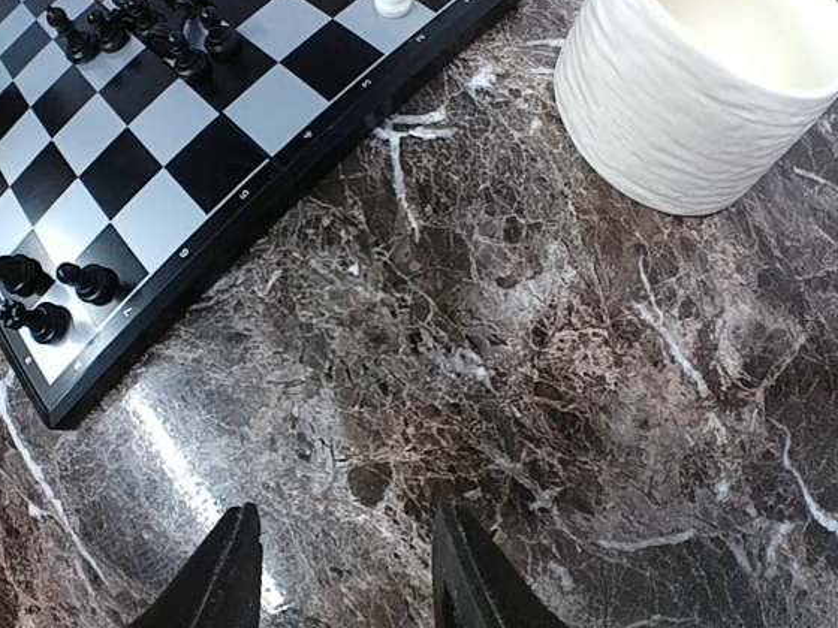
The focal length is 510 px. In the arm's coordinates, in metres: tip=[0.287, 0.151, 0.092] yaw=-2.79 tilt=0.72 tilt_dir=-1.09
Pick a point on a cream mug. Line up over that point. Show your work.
Cream mug: pixel (704, 60)
Spot straight below the gripper: (375, 476)
Error right in the image ≈ 0.098 m
Error up in the image ≈ 0.108 m
Image right, in the arm's axes = (cos(yaw), sin(yaw)) = (cos(-2.79), sin(-2.79)) = (-0.939, -0.344)
Image up, in the arm's axes = (-sin(yaw), cos(yaw)) = (0.344, -0.939)
Move = error right × image right + error up × image up = 0.098 × (-0.939, -0.344) + 0.108 × (0.344, -0.939) = (-0.055, -0.135) m
Target = tip + move = (0.287, 0.151) + (-0.055, -0.135) = (0.232, 0.016) m
Distance to move = √((-0.055)² + (-0.135)²) = 0.146 m
Lined up before moving (within 0.02 m)? 0.146 ≥ 0.02, so no
